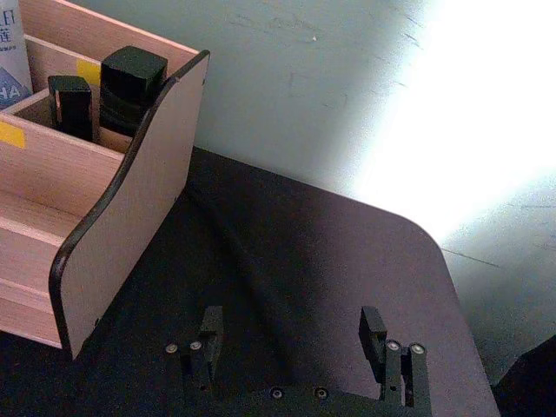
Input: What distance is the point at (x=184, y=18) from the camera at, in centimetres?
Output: 33.1 centimetres
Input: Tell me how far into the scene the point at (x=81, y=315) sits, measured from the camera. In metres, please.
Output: 0.191 metres
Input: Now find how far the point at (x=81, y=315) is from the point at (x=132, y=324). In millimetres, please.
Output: 46 millimetres
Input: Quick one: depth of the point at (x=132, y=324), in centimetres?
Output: 23.1 centimetres
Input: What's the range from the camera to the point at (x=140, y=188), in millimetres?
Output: 214 millimetres
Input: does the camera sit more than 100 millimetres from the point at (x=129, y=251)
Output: yes
